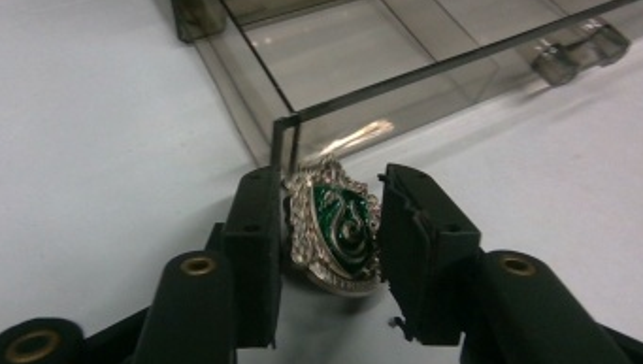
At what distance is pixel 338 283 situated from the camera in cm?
9.8

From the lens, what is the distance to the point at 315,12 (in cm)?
16.3

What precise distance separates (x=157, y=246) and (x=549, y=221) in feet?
0.374

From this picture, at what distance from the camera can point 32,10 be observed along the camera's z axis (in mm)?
148

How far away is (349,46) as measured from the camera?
156 mm

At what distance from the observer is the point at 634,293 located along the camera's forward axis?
11.8 cm

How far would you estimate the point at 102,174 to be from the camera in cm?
11.6

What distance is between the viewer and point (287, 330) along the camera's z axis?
0.328 ft

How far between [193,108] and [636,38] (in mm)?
183

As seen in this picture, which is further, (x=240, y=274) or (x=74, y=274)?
(x=74, y=274)

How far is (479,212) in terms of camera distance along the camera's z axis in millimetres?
125

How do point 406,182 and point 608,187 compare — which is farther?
point 608,187

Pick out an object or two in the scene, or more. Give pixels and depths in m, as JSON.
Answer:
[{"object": "small green-and-silver crest badge", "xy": [334, 234], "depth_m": 0.096}]

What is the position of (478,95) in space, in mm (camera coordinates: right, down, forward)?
(52, -29, 141)

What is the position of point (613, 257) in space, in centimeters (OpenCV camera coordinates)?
(8.4, 2.2, 12.3)

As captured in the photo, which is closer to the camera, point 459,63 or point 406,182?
point 406,182

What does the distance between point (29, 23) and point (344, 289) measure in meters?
0.149

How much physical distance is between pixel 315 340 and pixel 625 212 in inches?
4.12
